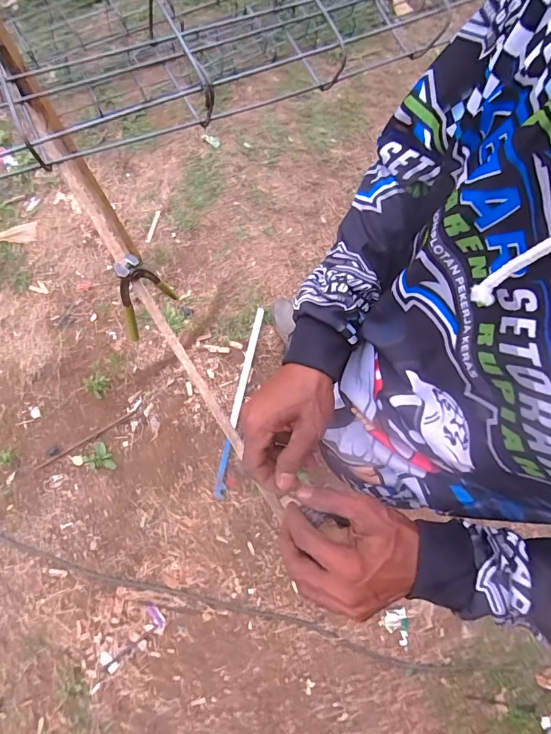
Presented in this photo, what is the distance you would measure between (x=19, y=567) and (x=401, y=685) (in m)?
1.11

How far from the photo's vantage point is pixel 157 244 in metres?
1.47

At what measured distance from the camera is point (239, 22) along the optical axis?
1.68 m

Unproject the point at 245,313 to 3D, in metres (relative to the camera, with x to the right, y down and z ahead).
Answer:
(-0.107, -0.189, 1.437)

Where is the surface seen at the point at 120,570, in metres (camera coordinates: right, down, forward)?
(-0.454, 0.583, 1.262)

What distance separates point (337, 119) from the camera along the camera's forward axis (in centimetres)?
166.6

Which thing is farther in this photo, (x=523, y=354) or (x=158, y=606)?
(x=158, y=606)

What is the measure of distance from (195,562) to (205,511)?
0.14 meters

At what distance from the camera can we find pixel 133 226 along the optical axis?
1.49 meters

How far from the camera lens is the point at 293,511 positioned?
39.7 centimetres

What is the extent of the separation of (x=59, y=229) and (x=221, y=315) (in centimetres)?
70.7

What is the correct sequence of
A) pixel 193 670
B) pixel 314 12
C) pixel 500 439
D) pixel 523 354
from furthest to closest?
1. pixel 314 12
2. pixel 193 670
3. pixel 500 439
4. pixel 523 354

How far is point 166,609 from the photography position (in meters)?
1.25

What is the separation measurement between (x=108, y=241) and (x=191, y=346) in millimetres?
840

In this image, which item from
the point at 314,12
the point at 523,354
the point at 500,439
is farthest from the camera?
the point at 314,12

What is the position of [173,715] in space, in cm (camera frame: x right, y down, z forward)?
(-27.7, 91.7, 120.2)

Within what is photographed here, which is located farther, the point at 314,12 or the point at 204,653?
the point at 314,12

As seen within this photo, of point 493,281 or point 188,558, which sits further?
point 188,558

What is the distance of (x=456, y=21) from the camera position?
1755 mm

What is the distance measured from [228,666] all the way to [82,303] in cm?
117.0

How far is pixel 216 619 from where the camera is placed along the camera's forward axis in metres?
1.25

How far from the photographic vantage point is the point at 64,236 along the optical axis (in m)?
1.49

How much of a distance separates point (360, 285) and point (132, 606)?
1234 mm
